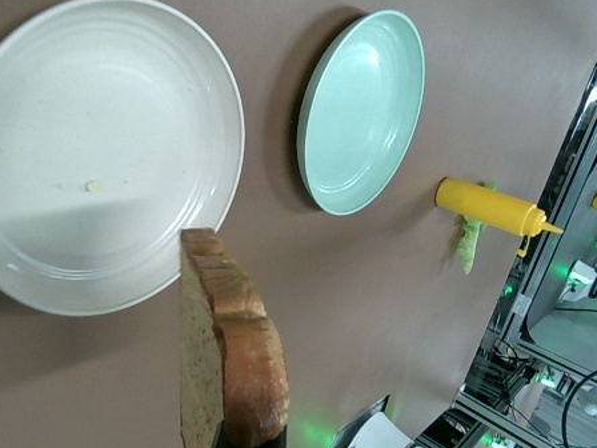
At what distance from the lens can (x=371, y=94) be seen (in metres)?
0.551

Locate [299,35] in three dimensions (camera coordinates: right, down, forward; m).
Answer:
(0.000, -0.158, 0.443)

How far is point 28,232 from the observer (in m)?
0.308

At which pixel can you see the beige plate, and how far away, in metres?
(92, 132), 0.319 metres

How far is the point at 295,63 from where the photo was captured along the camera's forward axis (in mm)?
453

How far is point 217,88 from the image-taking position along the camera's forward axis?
14.59 inches

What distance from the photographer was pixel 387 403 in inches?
40.49

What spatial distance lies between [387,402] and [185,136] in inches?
32.30

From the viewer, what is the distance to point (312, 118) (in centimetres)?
48.5

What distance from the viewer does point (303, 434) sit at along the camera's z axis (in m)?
0.760

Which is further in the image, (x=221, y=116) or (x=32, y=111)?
(x=221, y=116)

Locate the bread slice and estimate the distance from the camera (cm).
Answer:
(232, 358), 13.7 cm

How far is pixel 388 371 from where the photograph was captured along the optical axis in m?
0.961

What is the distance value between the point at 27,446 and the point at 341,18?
44.1 cm

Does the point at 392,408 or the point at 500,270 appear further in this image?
the point at 500,270

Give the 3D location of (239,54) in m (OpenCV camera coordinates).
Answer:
(-0.045, -0.128, 0.399)

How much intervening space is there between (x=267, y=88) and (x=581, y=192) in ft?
6.121

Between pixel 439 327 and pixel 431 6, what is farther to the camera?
pixel 439 327

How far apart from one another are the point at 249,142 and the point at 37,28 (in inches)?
8.07
